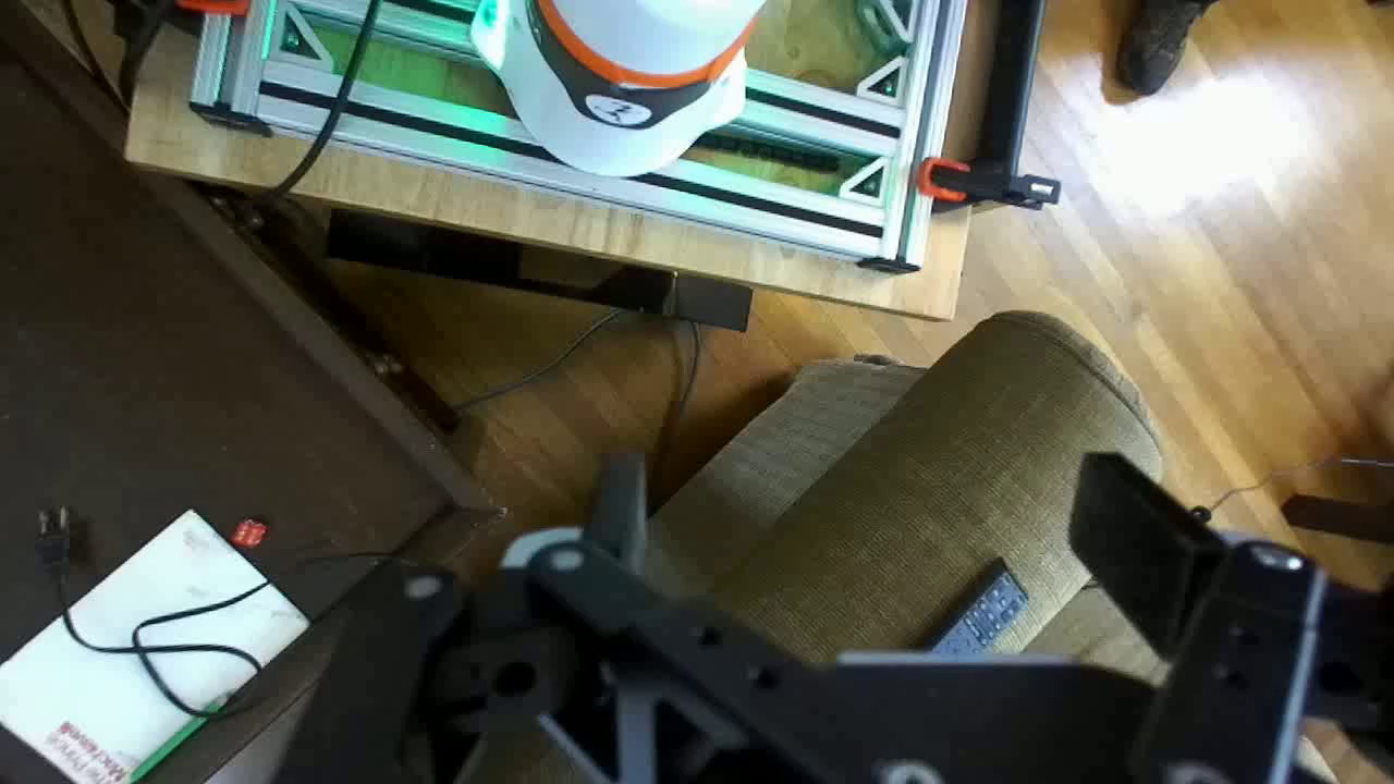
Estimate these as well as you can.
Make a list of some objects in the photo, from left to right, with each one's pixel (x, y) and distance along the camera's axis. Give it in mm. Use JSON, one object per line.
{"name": "black power cord", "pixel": [54, 541], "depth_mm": 568}
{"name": "white book", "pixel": [96, 718], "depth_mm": 583}
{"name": "black power cord", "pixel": [139, 44], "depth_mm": 507}
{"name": "aluminum frame", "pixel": [243, 78], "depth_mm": 510}
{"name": "red dice", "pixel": [248, 534], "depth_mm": 600}
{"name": "brown fabric couch", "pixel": [855, 511], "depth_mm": 715}
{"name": "orange black clamp", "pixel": [951, 183], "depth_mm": 607}
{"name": "black remote control", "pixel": [997, 598], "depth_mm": 672}

